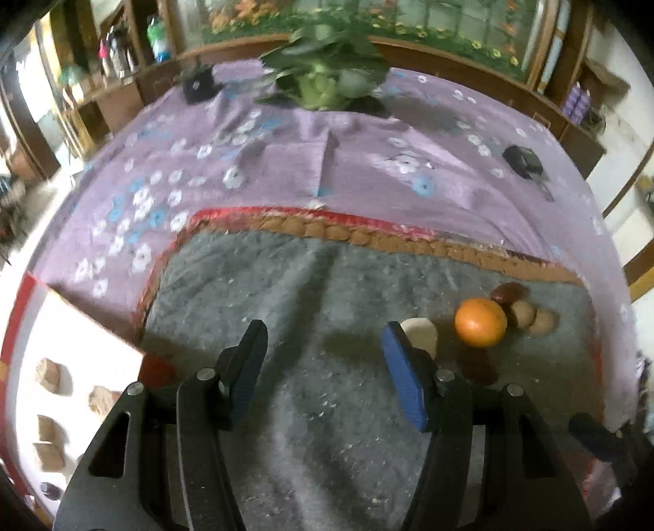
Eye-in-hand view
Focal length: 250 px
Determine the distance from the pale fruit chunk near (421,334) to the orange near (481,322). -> 36mm
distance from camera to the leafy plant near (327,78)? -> 225mm
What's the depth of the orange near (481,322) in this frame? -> 118mm
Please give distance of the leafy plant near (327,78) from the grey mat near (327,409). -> 306mm
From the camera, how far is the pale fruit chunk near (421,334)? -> 125mm
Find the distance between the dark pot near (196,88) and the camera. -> 292mm
